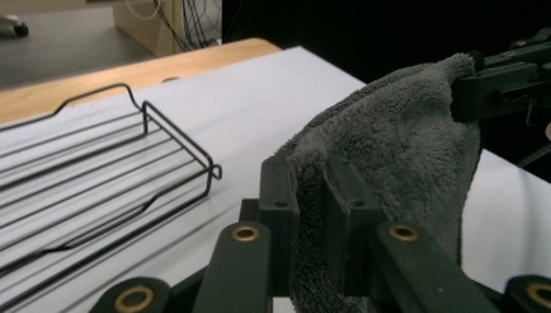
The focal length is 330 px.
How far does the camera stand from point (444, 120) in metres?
0.16

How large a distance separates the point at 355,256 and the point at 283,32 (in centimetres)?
138.4

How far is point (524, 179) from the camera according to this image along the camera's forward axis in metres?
0.43

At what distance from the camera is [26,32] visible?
165.9cm

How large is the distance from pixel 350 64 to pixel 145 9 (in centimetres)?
95.8

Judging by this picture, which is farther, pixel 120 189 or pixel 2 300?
pixel 120 189

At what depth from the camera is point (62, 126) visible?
0.34 metres

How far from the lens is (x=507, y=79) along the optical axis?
0.16 m

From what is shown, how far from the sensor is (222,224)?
0.29 m

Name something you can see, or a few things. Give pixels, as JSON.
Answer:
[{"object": "cloth", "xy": [396, 156]}]

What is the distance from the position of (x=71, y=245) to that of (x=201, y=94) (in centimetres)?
25.3

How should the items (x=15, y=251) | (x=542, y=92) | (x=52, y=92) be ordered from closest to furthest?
(x=542, y=92)
(x=15, y=251)
(x=52, y=92)

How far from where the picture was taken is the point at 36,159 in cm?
30.2

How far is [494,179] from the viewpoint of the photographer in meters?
0.41

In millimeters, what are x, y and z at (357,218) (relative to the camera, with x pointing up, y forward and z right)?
(-12, 64, 16)

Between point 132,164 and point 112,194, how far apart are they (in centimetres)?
4.1

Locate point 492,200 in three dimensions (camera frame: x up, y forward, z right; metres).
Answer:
(-0.051, 0.381, 0.253)

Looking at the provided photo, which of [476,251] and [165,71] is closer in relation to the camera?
[476,251]
